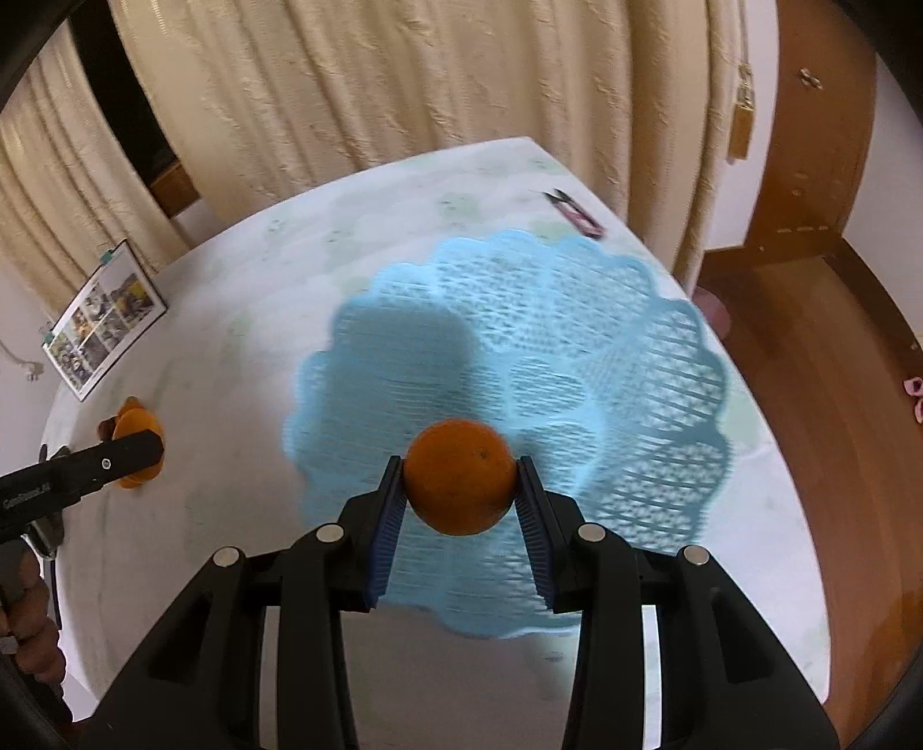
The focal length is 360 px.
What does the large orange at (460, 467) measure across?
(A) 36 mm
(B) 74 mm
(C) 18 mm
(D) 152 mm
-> A
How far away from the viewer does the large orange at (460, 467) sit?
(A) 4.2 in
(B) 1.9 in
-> A
